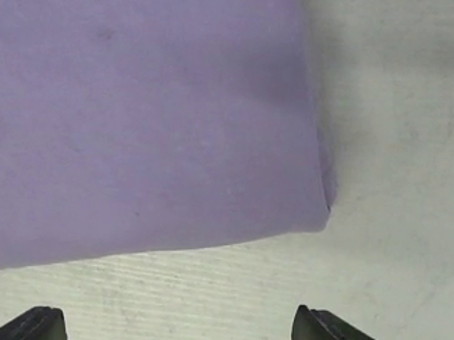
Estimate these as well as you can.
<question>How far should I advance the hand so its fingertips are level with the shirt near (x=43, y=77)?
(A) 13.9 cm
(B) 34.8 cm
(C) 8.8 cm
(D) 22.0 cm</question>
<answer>(A)</answer>
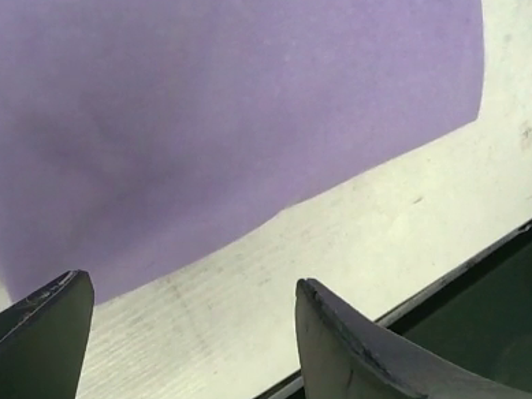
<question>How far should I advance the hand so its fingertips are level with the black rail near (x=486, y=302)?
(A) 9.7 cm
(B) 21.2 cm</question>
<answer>(A)</answer>
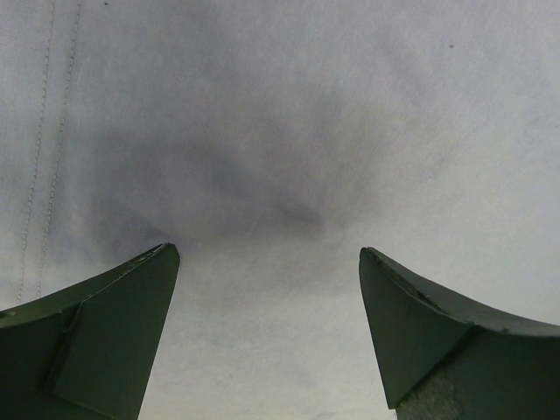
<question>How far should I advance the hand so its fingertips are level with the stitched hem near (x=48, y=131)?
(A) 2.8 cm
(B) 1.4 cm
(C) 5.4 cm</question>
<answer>(B)</answer>
